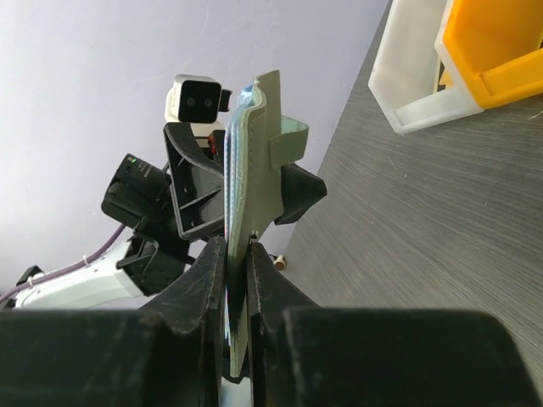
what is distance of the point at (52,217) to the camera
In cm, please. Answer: About 73.9 centimetres.
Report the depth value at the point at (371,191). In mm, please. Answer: Close to 500 millimetres.
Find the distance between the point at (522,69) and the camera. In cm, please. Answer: It's roughly 26.5 centimetres from the lens.
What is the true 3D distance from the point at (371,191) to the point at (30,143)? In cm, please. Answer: ~64.8 centimetres
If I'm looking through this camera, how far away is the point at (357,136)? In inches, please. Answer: It's roughly 23.6 inches from the lens.
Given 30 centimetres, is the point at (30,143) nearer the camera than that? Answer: No.
